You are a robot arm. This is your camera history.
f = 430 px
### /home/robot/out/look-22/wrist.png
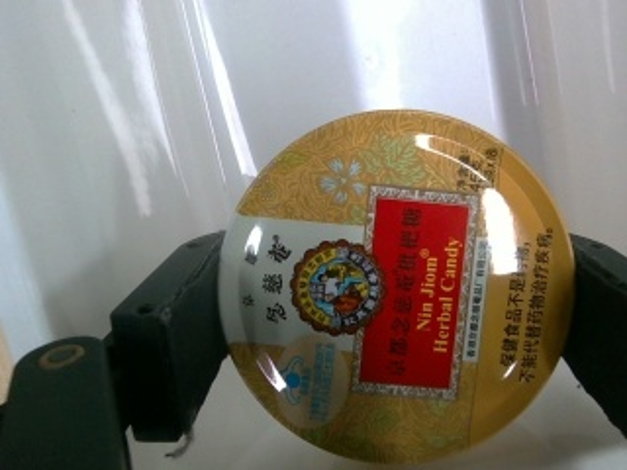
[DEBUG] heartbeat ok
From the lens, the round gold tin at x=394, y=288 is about 8.1 cm away.
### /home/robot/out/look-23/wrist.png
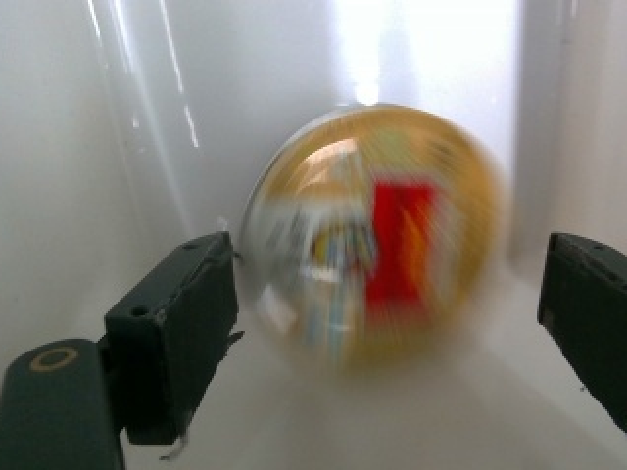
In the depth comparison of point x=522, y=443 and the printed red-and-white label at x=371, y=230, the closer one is the printed red-and-white label at x=371, y=230.
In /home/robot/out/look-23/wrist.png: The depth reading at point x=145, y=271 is 15.5 cm.
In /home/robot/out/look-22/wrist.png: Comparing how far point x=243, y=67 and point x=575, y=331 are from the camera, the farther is point x=243, y=67.
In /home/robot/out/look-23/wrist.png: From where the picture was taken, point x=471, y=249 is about 14.3 cm away.
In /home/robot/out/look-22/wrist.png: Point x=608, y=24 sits 18.8 cm from the camera.
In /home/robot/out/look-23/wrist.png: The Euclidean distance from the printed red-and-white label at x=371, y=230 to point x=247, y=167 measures 4.7 cm.
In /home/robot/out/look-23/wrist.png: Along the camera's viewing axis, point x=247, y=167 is 14.5 cm out.
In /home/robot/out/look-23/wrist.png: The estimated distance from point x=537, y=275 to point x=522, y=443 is 9.4 cm.
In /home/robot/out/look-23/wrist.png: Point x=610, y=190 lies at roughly 16.1 cm from the camera.
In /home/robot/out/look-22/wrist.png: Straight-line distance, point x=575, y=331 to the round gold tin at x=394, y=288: 3.9 cm.
